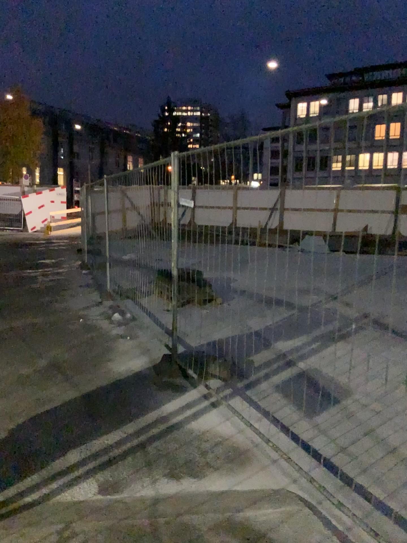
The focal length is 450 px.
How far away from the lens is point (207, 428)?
3.08 metres

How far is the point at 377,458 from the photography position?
9.04 feet

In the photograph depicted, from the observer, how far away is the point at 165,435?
3000 mm

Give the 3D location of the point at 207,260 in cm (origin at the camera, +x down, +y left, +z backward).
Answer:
(-4, -4, -341)

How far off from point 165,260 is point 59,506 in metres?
2.65

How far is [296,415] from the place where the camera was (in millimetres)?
3324

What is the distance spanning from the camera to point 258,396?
3.58m

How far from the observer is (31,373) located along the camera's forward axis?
4004 millimetres

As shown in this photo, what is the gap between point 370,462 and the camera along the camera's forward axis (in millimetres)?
2709

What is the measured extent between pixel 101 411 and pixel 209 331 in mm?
988

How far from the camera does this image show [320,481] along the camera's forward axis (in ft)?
8.10

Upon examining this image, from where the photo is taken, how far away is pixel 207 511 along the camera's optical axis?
223 centimetres

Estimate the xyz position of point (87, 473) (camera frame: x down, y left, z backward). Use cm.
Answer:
(118, 66, -257)

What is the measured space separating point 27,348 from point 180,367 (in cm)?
173

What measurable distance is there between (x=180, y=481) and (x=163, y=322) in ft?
6.77

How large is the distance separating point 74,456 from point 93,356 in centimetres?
170

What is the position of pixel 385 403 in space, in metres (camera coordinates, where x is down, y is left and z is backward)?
(1.06, -1.41, -3.47)
